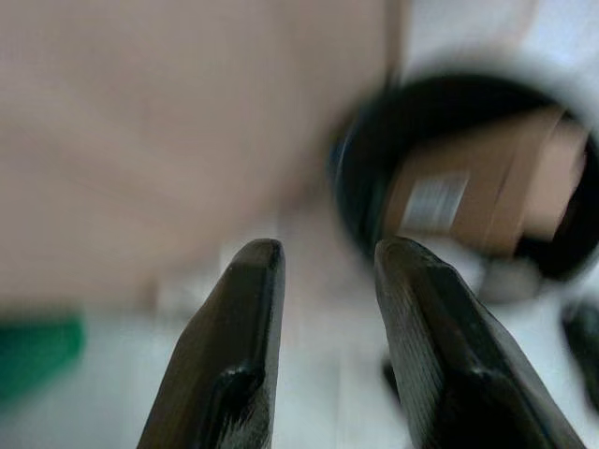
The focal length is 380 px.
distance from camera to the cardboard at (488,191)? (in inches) Depth: 16.3 inches.
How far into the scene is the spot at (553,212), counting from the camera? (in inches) Roughly 14.0 inches from the viewpoint.
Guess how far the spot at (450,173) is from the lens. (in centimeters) It's about 48.7 centimeters away.
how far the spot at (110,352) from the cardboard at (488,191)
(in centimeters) The distance is about 85.2 centimeters.
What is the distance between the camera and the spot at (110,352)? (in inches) About 34.1 inches from the camera.
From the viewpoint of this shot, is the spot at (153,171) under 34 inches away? Yes
